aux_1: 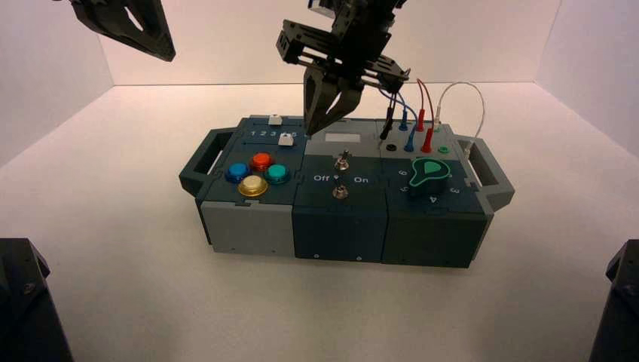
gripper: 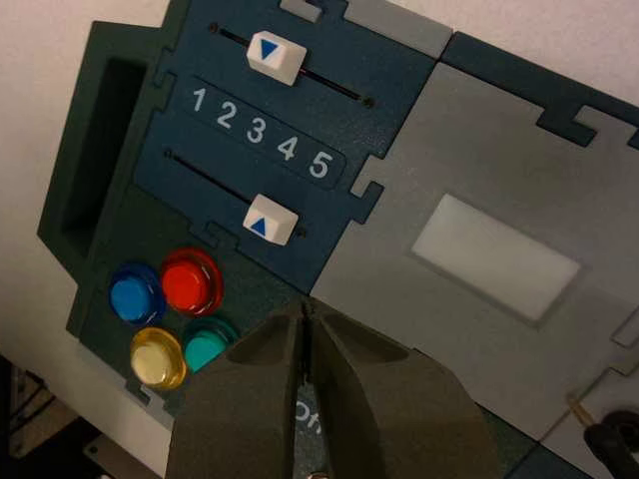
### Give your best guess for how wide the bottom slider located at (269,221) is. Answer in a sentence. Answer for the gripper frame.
It measures about 0.020 m.

